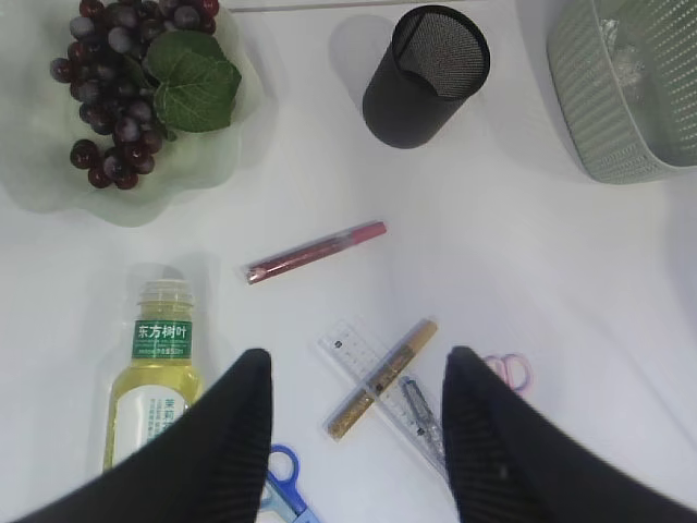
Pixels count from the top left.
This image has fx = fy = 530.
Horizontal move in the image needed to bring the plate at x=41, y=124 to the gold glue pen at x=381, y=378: right.
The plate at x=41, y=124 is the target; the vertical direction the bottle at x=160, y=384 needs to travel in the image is up.
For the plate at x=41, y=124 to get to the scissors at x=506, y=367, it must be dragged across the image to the right.
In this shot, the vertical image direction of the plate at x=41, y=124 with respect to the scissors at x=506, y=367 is up.
